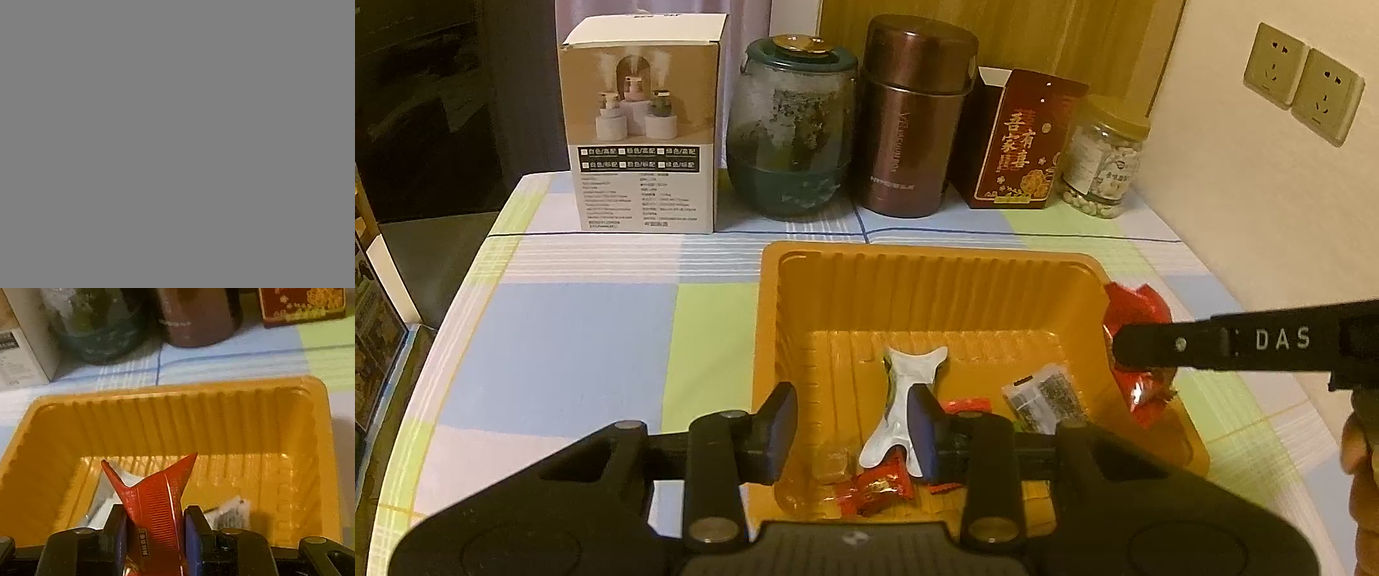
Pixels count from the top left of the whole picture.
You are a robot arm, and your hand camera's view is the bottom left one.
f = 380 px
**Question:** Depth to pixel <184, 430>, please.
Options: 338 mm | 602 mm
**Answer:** 338 mm

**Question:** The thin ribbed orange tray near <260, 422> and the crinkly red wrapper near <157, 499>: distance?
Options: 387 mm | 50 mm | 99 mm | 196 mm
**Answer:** 196 mm

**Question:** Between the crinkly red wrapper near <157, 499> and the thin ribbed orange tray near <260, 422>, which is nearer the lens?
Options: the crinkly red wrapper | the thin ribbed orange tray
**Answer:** the crinkly red wrapper

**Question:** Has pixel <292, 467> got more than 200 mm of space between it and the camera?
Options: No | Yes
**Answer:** Yes

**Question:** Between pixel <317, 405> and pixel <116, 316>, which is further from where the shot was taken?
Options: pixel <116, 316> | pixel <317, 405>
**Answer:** pixel <116, 316>

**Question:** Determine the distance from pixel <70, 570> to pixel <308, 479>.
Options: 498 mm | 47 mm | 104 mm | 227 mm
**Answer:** 227 mm

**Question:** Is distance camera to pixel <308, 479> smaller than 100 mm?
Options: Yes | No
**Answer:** No

